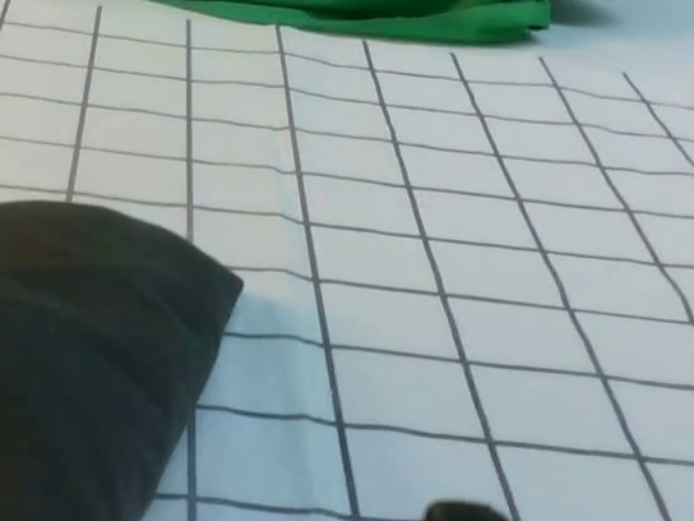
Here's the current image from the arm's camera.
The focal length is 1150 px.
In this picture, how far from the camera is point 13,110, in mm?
~500 mm.
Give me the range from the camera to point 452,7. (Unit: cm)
~64.9 cm.
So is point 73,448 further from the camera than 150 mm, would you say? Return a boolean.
True
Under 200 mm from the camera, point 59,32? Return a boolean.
False
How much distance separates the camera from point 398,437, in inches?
~14.3 in.
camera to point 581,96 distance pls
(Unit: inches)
~23.9 in.
